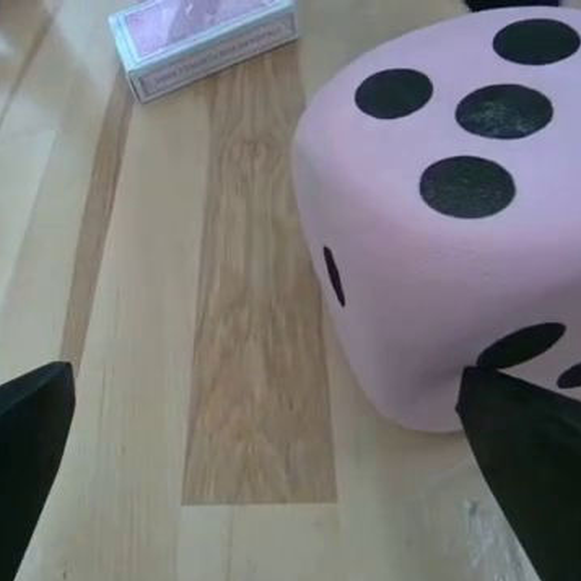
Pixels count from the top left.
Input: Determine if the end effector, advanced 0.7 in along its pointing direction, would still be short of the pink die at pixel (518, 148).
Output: No.
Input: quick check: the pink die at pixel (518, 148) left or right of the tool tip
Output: Right.
